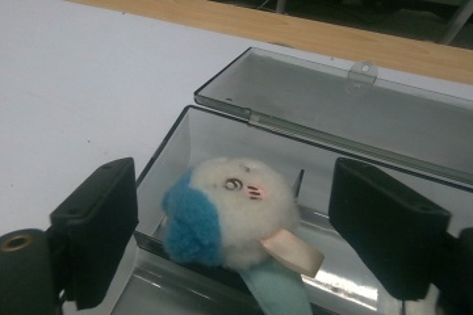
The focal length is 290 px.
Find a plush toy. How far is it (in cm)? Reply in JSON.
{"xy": [229, 206], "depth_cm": 10.2}
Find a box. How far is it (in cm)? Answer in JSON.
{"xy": [359, 108], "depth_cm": 19.3}
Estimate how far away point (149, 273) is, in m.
0.127
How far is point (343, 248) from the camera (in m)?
0.139
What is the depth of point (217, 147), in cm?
14.6
